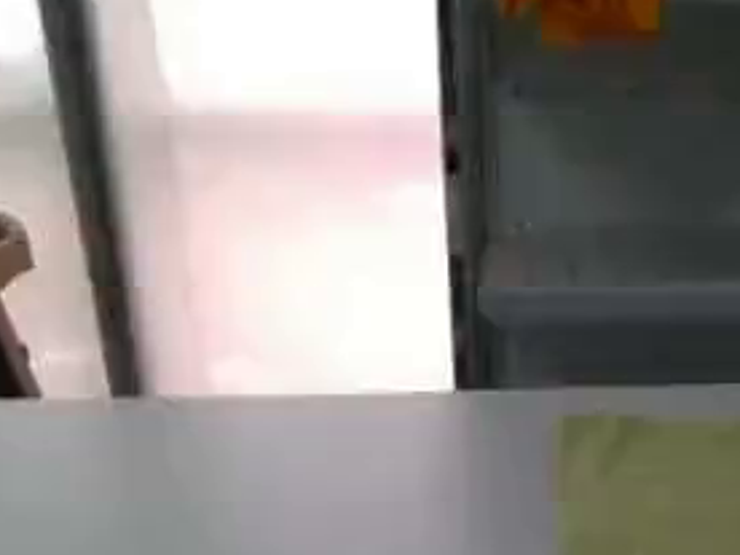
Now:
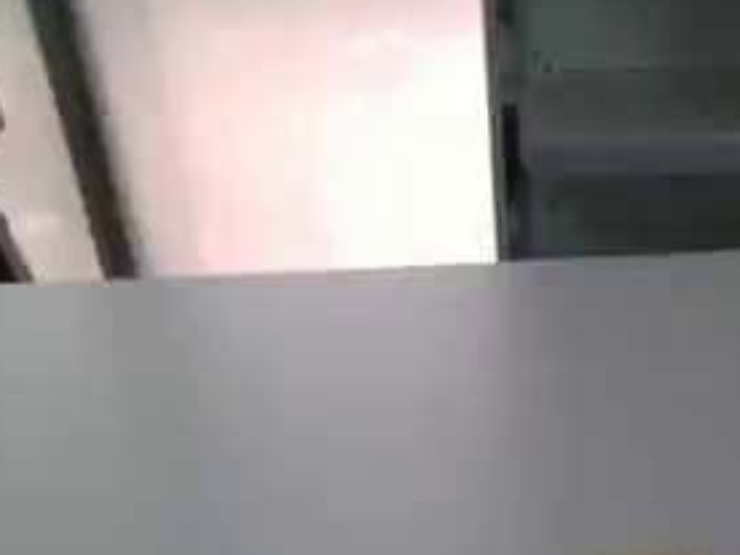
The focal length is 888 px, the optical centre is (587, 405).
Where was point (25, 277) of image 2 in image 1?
[34, 394]
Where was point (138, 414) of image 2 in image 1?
[31, 506]
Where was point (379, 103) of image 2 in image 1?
[374, 251]
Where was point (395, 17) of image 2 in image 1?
[392, 177]
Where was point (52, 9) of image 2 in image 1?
[88, 165]
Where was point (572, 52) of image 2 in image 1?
[545, 210]
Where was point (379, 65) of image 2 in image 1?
[376, 218]
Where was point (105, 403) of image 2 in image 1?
[8, 497]
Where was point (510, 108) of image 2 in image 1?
[461, 260]
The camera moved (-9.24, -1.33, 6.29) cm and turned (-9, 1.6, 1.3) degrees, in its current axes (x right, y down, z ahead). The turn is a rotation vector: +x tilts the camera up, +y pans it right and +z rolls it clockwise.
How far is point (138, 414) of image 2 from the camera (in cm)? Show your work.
Match in image 1: (31, 506)
Lens distortion: small
With the camera's turn undone = (31, 506) rotated by (9, -1.6, -1.3) degrees = (1, 380)
Parallax in x = 1 - 138 = -137 px
Pixels from centre = 1 - 587 = -586 px
Depth = (focal length * move right - pixels from centre * move ahead) / parallax = (888 * (-9.24) - (-586) * 6.29) / (-137) = (-8205.12 - (-3685.94)) / (-137) = -4519.18 / (-137) = 33.0 cm
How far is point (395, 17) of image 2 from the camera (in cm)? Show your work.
Match in image 1: (392, 177)
Lens distortion: small
With the camera's turn undone = (392, 177) rotated by (9, -1.6, -1.3) degrees = (347, 24)
Parallax in x = 347 - 395 = -48 px
Pixels from centre = 347 - 587 = -240 px
Depth = (focal length * move right - pixels from centre * move ahead) / parallax = (888 * (-9.24) - (-240) * 6.29) / (-48) = (-8205.12 - (-1509.6)) / (-48) = -6695.52 / (-48) = 139.5 cm
